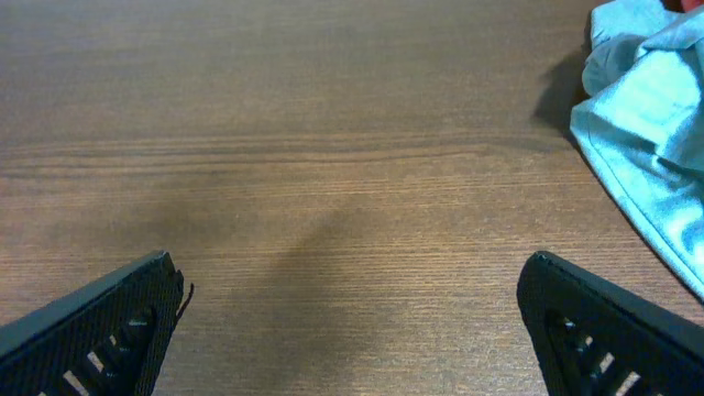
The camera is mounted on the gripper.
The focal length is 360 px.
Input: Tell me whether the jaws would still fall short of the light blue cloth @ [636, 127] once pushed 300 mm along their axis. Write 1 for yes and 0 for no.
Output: 0
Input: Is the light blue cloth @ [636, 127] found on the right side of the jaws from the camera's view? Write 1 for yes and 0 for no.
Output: 1
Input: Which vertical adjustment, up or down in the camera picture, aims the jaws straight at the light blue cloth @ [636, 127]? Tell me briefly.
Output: Shift up.
